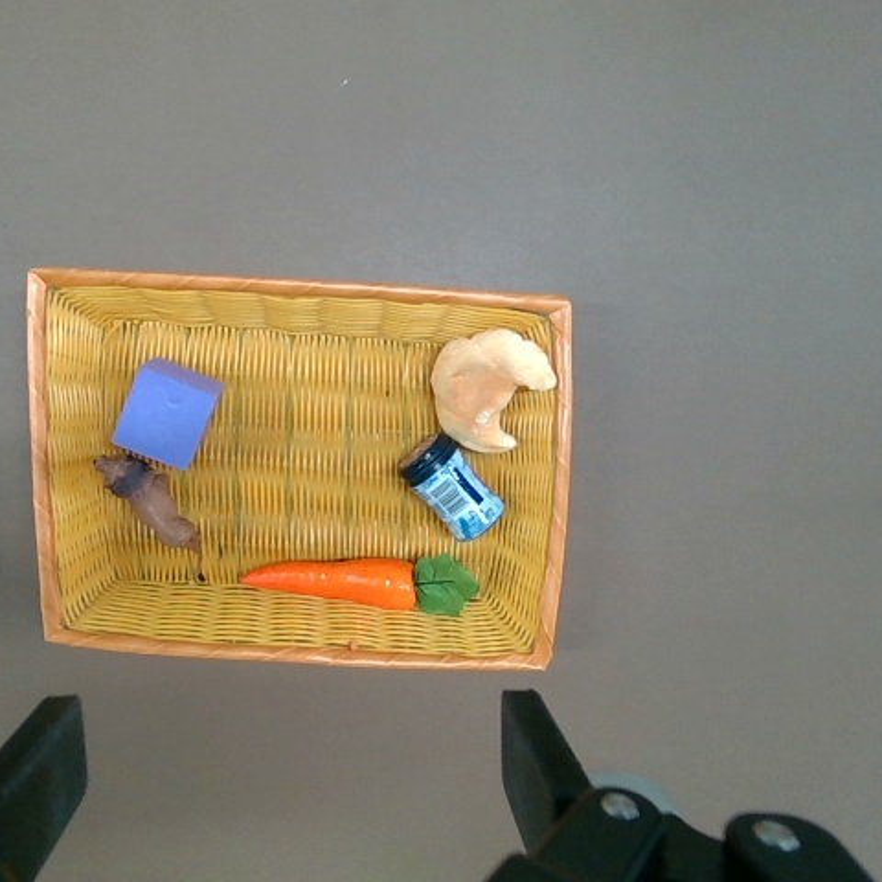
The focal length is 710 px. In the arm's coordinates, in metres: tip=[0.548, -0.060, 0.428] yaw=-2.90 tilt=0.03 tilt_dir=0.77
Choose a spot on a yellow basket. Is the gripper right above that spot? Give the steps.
Yellow basket: pixel (324, 366)
Where the gripper would land: (337, 449)
Offset right in the image ~ -0.009 m
Offset up in the image ~ 0.067 m
Image right, in the arm's axes = (cos(yaw), sin(yaw)) = (cos(-2.90), sin(-2.90)) = (-0.971, -0.239)
Image up, in the arm's axes = (-sin(yaw), cos(yaw)) = (0.239, -0.971)
Move = offset right * image right + offset up * image up = -0.009 * (-0.971, -0.239) + 0.067 * (0.239, -0.971) = (0.025, -0.063) m
Target = tip + move = (0.548, -0.060) + (0.025, -0.063) = (0.573, -0.123) m
Length of the move = sqrt(0.025**2 + (-0.063)**2) = 0.068 m
Lined up (within 0.02 m)? 0.068 >= 0.02, so no
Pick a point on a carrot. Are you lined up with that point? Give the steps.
Carrot: pixel (381, 583)
Where the gripper would land: (337, 449)
Offset right in the image ~ 0.035 m
Offset up in the image ~ -0.104 m
Image right, in the arm's axes = (cos(yaw), sin(yaw)) = (cos(-2.90), sin(-2.90)) = (-0.971, -0.239)
Image up, in the arm's axes = (-sin(yaw), cos(yaw)) = (0.239, -0.971)
Move = offset right * image right + offset up * image up = 0.035 * (-0.971, -0.239) + (-0.104) * (0.239, -0.971) = (-0.059, 0.093) m
Target = tip + move = (0.548, -0.060) + (-0.059, 0.093) = (0.489, 0.033) m
Length of the move = sqrt((-0.059)**2 + 0.093**2) = 0.110 m
Lined up (within 0.02 m)? 0.110 >= 0.02, so no
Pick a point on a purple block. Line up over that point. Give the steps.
Purple block: pixel (173, 399)
Where the gripper would land: (337, 449)
Offset right in the image ~ -0.116 m
Offset up in the image ~ 0.046 m
Image right, in the arm's axes = (cos(yaw), sin(yaw)) = (cos(-2.90), sin(-2.90)) = (-0.971, -0.239)
Image up, in the arm's axes = (-sin(yaw), cos(yaw)) = (0.239, -0.971)
Move = offset right * image right + offset up * image up = -0.116 * (-0.971, -0.239) + 0.046 * (0.239, -0.971) = (0.124, -0.017) m
Target = tip + move = (0.548, -0.060) + (0.124, -0.017) = (0.672, -0.077) m
Length of the move = sqrt(0.124**2 + (-0.017)**2) = 0.125 m
Lined up to begin with (within 0.02 m)? 0.125 >= 0.02, so no
